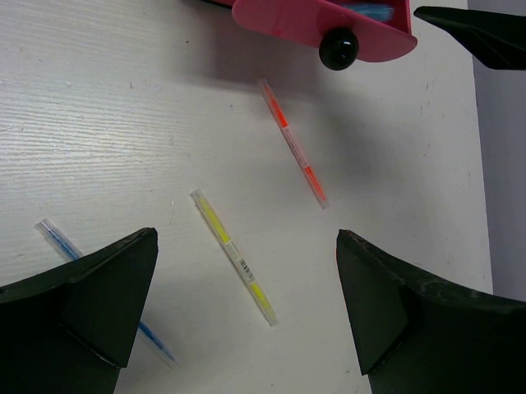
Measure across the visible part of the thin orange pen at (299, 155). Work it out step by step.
True size ≈ 15.3 cm
Endpoints: (260, 80), (326, 207)
Size in the image = √((326 - 260)² + (207 - 80)²) = 143 px
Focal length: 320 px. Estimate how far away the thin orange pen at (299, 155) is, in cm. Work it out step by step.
Depth = focal length · true size / size in the image = 320 · 15.3 / 143 = 34.2 cm
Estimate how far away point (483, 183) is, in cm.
59.2
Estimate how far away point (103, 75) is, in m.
0.24
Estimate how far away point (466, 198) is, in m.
0.55
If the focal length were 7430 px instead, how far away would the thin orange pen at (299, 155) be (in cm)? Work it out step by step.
Depth = focal length · true size / size in the image = 7430 · 15.3 / 143 = 795.0 cm
